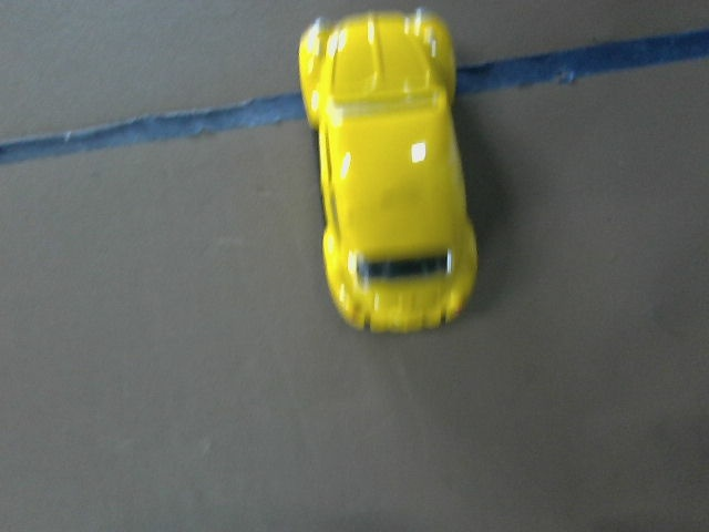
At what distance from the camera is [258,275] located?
6.96 inches

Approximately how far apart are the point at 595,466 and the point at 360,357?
0.282 feet

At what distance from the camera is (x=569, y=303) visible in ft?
0.57

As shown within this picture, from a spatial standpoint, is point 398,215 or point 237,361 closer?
point 398,215

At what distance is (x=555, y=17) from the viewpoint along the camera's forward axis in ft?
0.57

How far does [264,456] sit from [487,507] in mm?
77

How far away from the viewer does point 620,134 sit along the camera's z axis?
0.17 metres

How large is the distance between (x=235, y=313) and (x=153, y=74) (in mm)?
88

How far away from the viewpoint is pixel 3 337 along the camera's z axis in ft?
0.59

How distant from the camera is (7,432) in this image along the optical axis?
0.587 feet

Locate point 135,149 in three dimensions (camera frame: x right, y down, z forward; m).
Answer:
(-0.076, -0.042, 0.179)

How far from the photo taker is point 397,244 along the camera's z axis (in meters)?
0.15

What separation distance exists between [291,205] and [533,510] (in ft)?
0.43

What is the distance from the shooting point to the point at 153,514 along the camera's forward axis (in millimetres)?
174

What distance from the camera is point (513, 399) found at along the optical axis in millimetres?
173

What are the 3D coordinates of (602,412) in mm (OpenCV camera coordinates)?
(82, 48, 172)

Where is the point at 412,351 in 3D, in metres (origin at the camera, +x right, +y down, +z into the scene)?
(0.019, 0.028, 0.174)

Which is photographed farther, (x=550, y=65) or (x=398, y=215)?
(x=550, y=65)

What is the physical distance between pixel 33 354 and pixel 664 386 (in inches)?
8.46

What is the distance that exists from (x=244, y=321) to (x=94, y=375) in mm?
55
